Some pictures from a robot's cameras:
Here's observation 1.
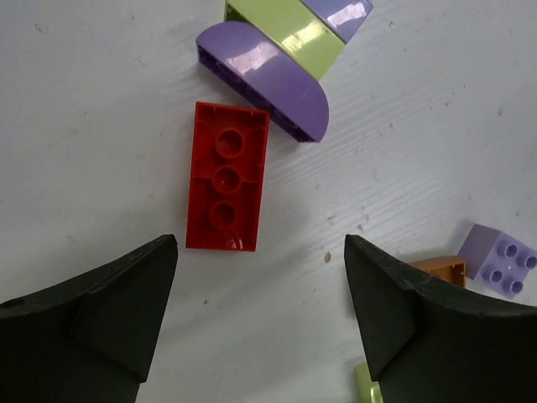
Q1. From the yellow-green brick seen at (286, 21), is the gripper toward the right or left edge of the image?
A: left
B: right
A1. A

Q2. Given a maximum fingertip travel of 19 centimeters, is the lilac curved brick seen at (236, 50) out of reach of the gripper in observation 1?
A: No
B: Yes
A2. A

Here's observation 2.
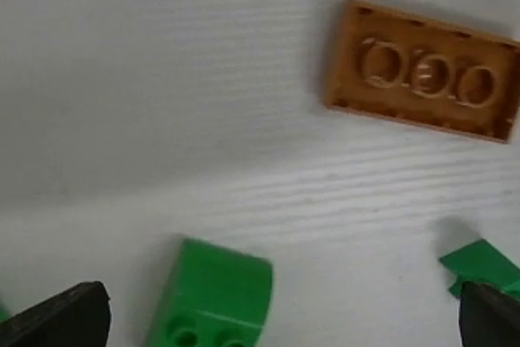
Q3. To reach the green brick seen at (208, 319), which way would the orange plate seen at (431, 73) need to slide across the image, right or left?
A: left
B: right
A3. A

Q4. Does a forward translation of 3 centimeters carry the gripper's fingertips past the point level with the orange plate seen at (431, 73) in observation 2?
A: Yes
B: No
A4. B

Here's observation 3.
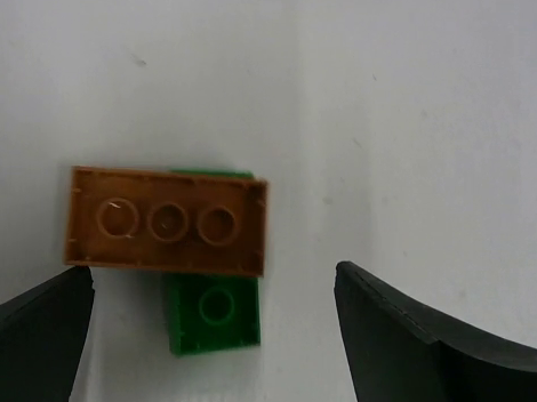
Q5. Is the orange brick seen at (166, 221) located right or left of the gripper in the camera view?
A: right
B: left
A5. B

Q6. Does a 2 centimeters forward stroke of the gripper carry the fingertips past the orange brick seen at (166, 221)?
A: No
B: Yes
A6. B

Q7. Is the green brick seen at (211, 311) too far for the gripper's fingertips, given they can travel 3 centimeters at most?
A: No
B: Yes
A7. A

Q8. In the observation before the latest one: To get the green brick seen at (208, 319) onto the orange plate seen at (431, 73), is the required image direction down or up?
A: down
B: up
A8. B

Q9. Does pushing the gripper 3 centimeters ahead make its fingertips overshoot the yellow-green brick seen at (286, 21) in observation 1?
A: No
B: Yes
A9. A

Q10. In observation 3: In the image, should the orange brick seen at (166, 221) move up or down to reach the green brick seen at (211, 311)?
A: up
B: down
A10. B

